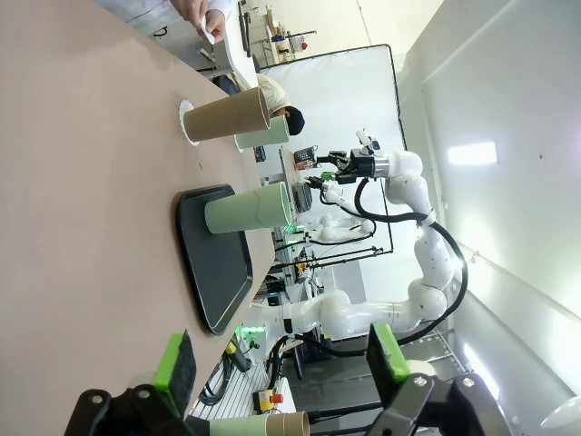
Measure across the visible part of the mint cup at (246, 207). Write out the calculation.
Actual span ≈ 6.9 cm
Endpoints: (245, 193), (249, 229)
Span in pixels = √((249 − 245)² + (229 − 193)²) = 36 px
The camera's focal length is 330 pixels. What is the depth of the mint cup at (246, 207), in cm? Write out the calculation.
Depth = focal length × actual span / span in pixels = 330 × 6.9 / 36 = 63.2 cm
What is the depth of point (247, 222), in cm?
61.4
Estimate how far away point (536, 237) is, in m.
2.043
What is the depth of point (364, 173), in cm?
95.9
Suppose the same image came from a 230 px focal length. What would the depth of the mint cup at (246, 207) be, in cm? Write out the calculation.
Depth = focal length × actual span / span in pixels = 230 × 6.9 / 36 = 44.1 cm
